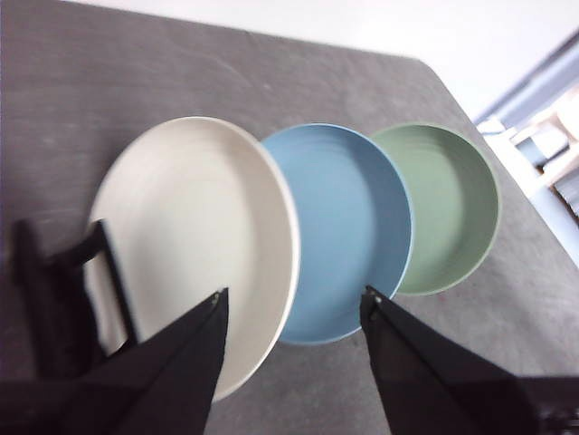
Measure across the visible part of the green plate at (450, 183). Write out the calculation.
Physical span ≈ 18.1 cm
Edges: (428, 124), (455, 284)
Span in pixels = √((455 − 428)² + (284 − 124)²) = 162 px
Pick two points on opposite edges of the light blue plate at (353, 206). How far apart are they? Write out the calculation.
Physical span ≈ 18.7 cm
Edges: (332, 125), (351, 333)
Span in pixels = √((351 − 332)² + (333 − 125)²) = 209 px
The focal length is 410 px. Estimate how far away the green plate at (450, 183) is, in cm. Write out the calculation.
Depth = focal length × physical span ÷ span in pixels = 410 × 18.1 ÷ 162 = 45.8 cm
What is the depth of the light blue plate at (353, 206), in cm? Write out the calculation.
Depth = focal length × physical span ÷ span in pixels = 410 × 18.7 ÷ 209 = 36.7 cm
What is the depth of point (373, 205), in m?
0.372
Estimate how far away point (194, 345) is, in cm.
9.7
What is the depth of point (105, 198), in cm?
33.9
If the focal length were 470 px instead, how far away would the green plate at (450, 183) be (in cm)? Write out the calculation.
Depth = focal length × physical span ÷ span in pixels = 470 × 18.1 ÷ 162 = 52.5 cm
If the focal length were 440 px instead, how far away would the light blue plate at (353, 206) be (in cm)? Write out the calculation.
Depth = focal length × physical span ÷ span in pixels = 440 × 18.7 ÷ 209 = 39.4 cm
